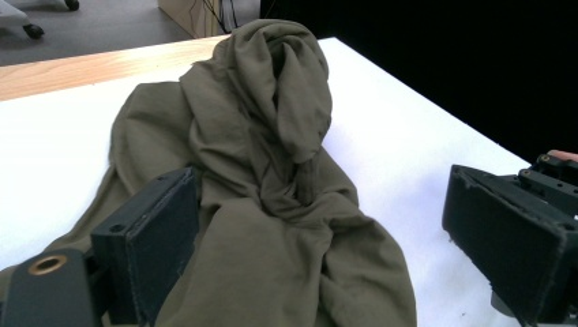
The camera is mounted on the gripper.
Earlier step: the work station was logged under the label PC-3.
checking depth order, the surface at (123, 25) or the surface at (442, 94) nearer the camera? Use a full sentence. Of the surface at (123, 25) and the surface at (442, 94), the shallower in depth is the surface at (442, 94).
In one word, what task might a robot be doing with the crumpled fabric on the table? Folding
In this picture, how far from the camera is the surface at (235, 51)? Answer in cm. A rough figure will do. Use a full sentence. The surface at (235, 51) appears at a camera distance of 21 cm.
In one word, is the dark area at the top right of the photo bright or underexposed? Underexposed
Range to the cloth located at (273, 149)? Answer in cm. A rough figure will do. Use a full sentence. The camera is separated from the cloth located at (273, 149) by 23 cm.
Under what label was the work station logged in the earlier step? PC-3
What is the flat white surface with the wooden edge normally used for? It is normally used as a tabletop for working at or putting things on.
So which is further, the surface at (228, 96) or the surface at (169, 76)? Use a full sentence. Of the surface at (228, 96) and the surface at (169, 76), the one with the larger depth is the surface at (169, 76).
